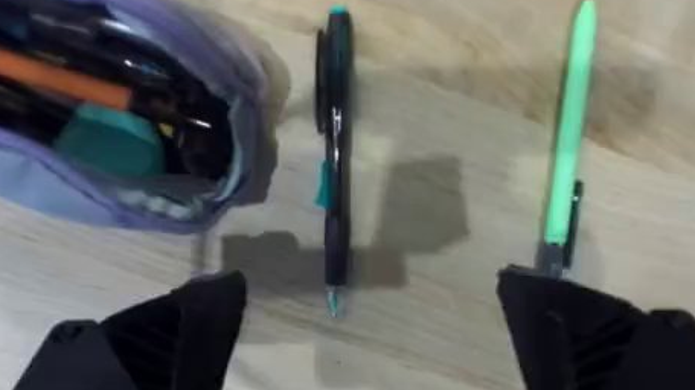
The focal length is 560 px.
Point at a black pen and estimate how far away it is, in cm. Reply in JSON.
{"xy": [336, 153], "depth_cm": 26.3}
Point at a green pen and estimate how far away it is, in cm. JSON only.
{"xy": [567, 122], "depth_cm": 26.3}
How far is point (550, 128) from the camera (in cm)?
27.0
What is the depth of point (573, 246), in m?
0.275
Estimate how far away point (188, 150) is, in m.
0.242
